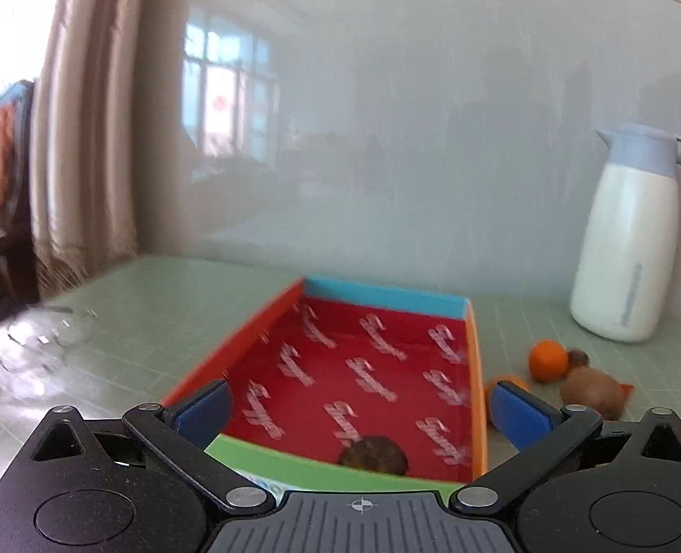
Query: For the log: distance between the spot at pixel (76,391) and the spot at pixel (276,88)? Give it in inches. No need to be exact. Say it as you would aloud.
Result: nineteen inches
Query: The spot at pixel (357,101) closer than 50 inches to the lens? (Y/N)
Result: Y
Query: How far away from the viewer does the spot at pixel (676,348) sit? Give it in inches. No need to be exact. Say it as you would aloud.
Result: fourteen inches
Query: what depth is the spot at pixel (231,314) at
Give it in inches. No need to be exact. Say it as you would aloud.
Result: seventeen inches
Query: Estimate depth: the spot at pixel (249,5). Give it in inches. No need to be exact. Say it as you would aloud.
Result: twenty-one inches
